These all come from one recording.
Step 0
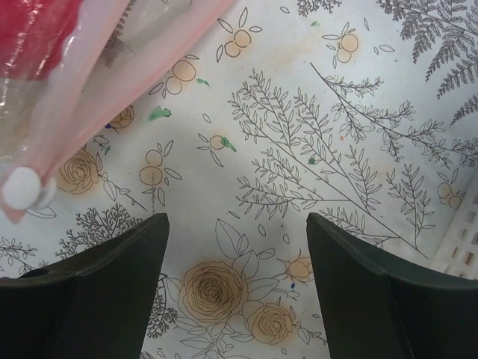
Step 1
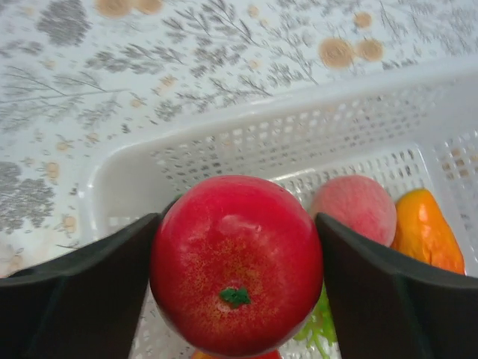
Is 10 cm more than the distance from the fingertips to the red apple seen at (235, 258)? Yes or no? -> yes
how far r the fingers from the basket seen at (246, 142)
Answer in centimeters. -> 9.6 cm
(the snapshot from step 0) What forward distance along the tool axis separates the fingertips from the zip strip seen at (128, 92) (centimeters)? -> 5.9 cm
